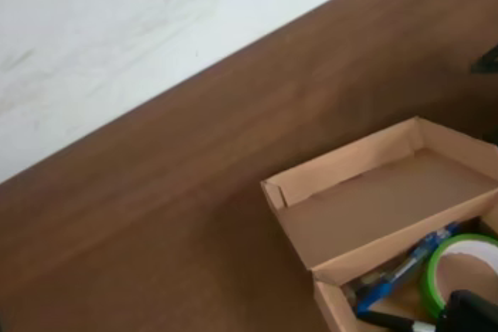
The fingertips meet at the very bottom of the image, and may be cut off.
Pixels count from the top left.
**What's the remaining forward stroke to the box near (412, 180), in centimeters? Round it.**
36 cm more.

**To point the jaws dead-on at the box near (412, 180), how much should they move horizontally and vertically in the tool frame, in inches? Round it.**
You'd move 8 in right and 7 in down.

